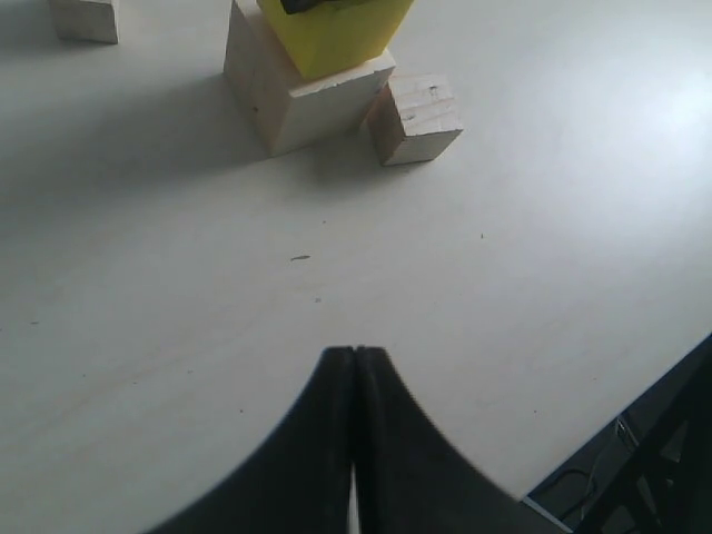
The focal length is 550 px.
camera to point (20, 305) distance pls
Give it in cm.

32.1 cm

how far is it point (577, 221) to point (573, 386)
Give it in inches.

5.5 in

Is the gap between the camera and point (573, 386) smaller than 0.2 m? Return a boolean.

false

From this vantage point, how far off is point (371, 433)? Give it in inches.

3.3 in

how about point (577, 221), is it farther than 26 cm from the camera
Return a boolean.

true

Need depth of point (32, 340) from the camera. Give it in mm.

317 mm

